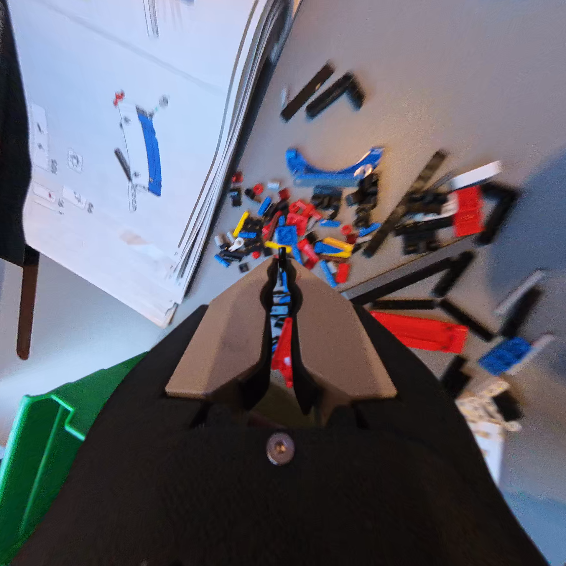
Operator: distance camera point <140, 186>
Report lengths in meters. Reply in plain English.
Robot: It's about 0.212 m away.
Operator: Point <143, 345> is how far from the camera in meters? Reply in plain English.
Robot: Estimated at 0.257 m.
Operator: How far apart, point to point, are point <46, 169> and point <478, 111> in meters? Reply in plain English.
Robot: My estimate is 0.377 m.
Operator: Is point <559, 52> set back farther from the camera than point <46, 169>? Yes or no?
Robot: No.
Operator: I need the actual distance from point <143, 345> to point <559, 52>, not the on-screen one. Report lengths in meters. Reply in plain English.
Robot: The distance is about 0.404 m.
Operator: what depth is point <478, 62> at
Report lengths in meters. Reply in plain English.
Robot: The depth is 0.160 m.
